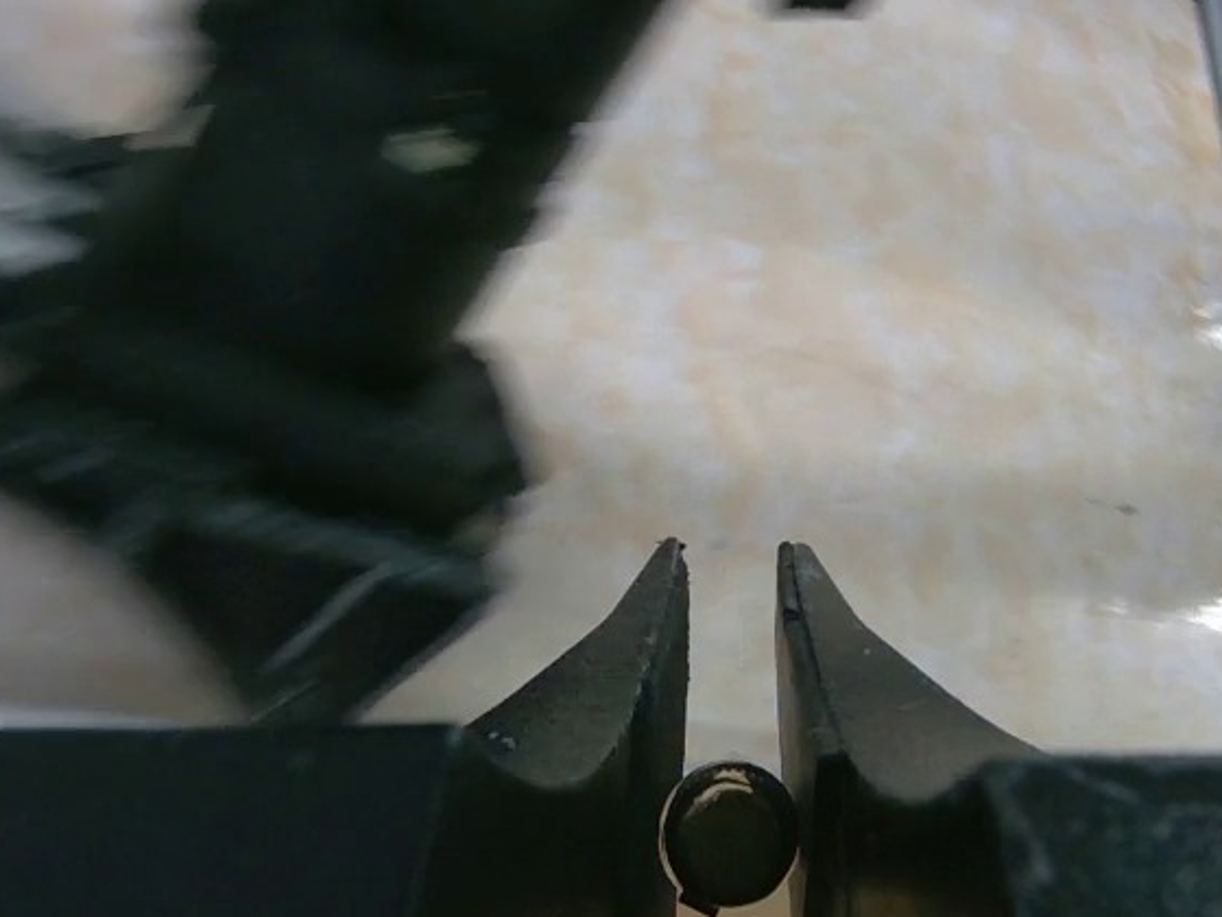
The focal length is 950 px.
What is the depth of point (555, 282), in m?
0.307
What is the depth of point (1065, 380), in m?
0.367
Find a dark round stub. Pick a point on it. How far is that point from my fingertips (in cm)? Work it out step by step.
Where the fingertips would meet: pixel (737, 568), depth ≈ 14.9 cm
Dark round stub: pixel (732, 817), depth ≈ 9.9 cm
Forward = object depth − fingertip depth = 9.9 − 14.9 = -5.0 cm
Right of the fingertips ≈ -0.1 cm
Down from the fingertips ≈ 2.0 cm
Total distance = √(forward² + right² + down²) = √((-5.0)² + (-0.1)² + 2.0²) = 5.4 cm
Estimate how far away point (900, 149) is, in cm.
37.7
